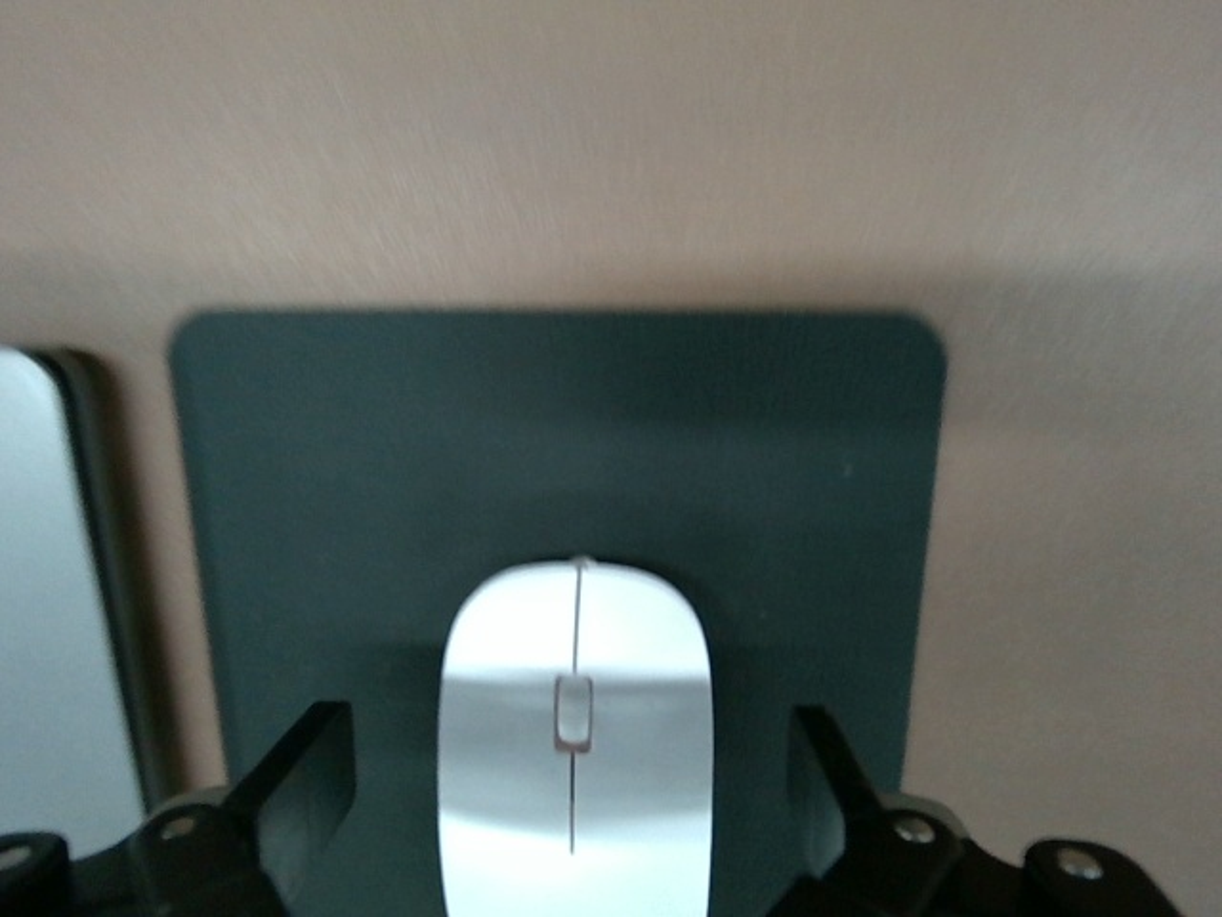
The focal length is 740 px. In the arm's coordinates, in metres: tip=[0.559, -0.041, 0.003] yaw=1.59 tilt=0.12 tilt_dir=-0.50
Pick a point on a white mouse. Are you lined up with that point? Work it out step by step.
White mouse: pixel (577, 736)
Spot straight below the gripper: (570, 746)
Gap right in the picture ≈ 0.003 m
Gap up in the picture ≈ 0.007 m
Picture right, in the arm's axes = (cos(yaw), sin(yaw)) = (cos(1.59), sin(1.59)) = (-0.019, 1.000)
Picture up, in the arm's axes = (-sin(yaw), cos(yaw)) = (-1.000, -0.019)
Move = gap right × picture right + gap up × picture up = 0.003 × (-0.019, 1.000) + 0.007 × (-1.000, -0.019) = (-0.007, 0.003) m
New position = tip + move = (0.559, -0.041) + (-0.007, 0.003) = (0.552, -0.038) m
Length of the move = √((-0.007)² + 0.003²) = 0.008 m
Lined up (within 0.02 m)? 0.008 < 0.02, so yes
